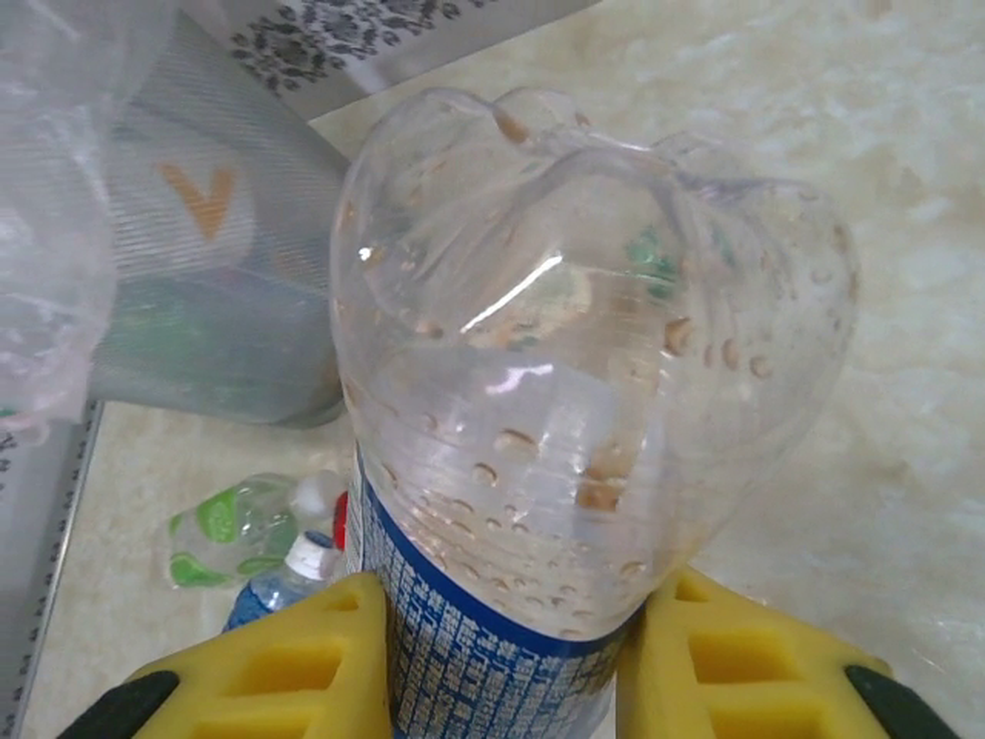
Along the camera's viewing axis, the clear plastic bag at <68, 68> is 23cm out.
